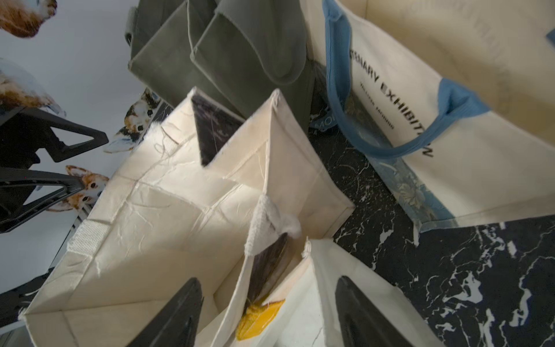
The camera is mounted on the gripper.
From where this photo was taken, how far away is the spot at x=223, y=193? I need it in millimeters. 287mm.
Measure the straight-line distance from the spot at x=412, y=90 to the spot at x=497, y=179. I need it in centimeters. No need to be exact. 10cm.
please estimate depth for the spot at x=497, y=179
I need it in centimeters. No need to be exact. 17cm.
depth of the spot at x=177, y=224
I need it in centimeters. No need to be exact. 29cm.
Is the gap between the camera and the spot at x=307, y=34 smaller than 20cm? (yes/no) No.
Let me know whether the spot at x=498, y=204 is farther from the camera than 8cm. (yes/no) Yes.
